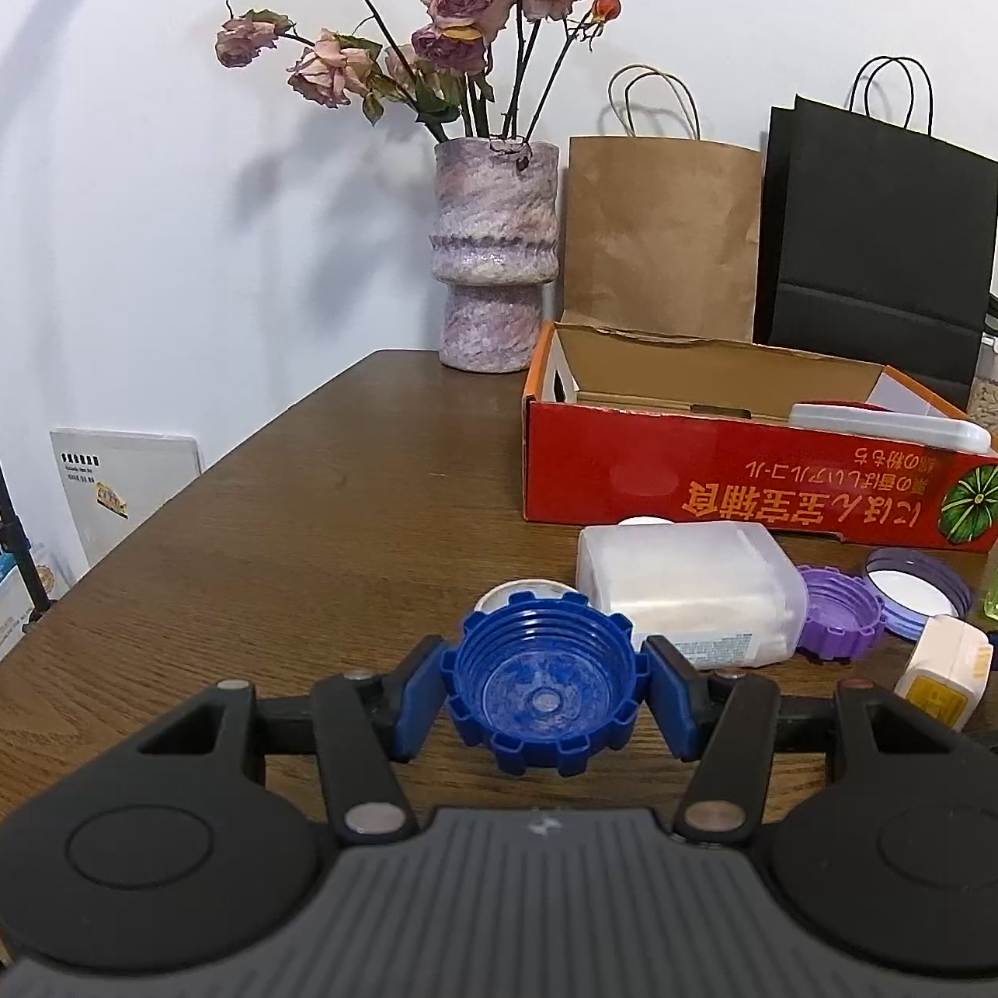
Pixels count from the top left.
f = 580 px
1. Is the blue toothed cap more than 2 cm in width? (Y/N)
Y
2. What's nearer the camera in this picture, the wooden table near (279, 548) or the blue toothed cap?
the blue toothed cap
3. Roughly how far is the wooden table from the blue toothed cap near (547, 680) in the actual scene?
19.8 cm
